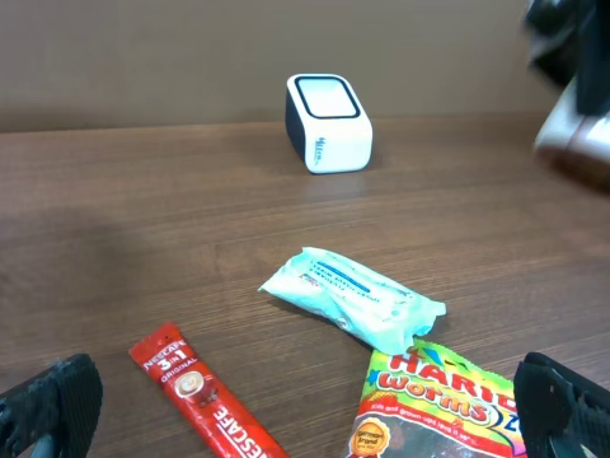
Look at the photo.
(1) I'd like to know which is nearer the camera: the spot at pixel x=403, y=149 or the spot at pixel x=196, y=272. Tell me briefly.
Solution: The spot at pixel x=196, y=272, it seems.
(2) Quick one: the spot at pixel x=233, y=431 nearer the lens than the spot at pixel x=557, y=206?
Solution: Yes.
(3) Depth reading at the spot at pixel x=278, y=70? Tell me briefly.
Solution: Its depth is about 60.0 cm.
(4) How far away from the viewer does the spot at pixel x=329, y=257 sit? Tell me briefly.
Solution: 35.2 cm.
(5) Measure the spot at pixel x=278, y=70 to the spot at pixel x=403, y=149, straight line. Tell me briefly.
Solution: That's roughly 21.5 cm.
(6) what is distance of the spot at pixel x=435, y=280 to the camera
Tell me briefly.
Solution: Approximately 37.5 cm.
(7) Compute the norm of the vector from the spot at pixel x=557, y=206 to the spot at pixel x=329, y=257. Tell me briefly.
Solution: It's about 33.6 cm.
